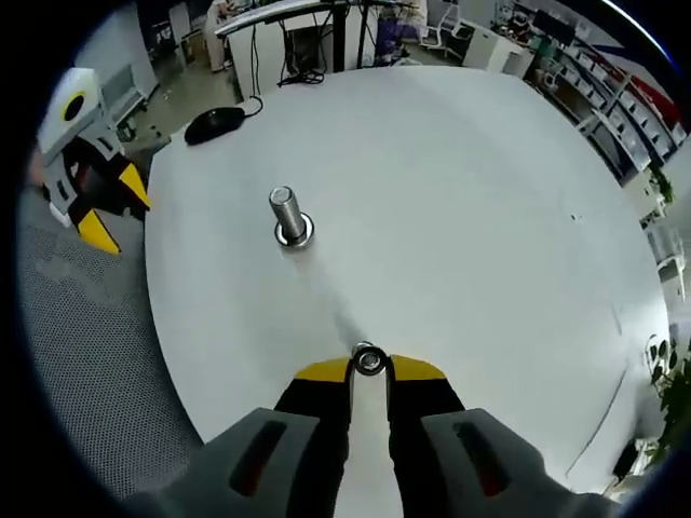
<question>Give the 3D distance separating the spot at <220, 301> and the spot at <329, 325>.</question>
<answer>~10.8 centimeters.</answer>
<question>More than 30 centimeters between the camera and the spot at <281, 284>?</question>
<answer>No.</answer>
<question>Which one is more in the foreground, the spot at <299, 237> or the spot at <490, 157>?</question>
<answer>The spot at <299, 237>.</answer>
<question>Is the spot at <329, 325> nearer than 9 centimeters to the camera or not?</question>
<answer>No.</answer>
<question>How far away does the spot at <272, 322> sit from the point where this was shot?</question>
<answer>~18.3 centimeters.</answer>
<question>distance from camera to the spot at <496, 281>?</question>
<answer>~20.9 centimeters.</answer>
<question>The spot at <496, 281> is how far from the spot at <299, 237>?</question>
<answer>~20.1 centimeters.</answer>
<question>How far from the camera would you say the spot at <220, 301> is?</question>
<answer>~18.5 centimeters.</answer>
